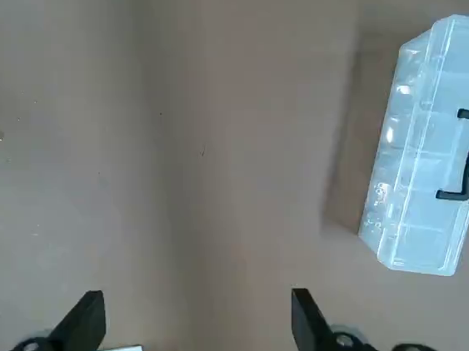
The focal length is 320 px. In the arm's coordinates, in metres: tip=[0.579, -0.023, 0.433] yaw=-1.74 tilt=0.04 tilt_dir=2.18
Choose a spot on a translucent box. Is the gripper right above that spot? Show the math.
Translucent box: pixel (418, 210)
Spot straight below the gripper: (221, 175)
Gap right in the image ≈ 0.295 m
Gap up in the image ≈ -0.040 m
Image right, in the arm's axes = (cos(yaw), sin(yaw)) = (cos(-1.74), sin(-1.74)) = (-0.168, -0.986)
Image up, in the arm's axes = (-sin(yaw), cos(yaw)) = (0.986, -0.168)
Move = gap right × image right + gap up × image up = 0.295 × (-0.168, -0.986) + (-0.040) × (0.986, -0.168) = (-0.089, -0.284) m
New position = tip + move = (0.579, -0.023) + (-0.089, -0.284) = (0.490, -0.307) m
Distance to move = √((-0.089)² + (-0.284)²) = 0.298 m
Lined up (within 0.02 m)? 0.298 ≥ 0.02, so no
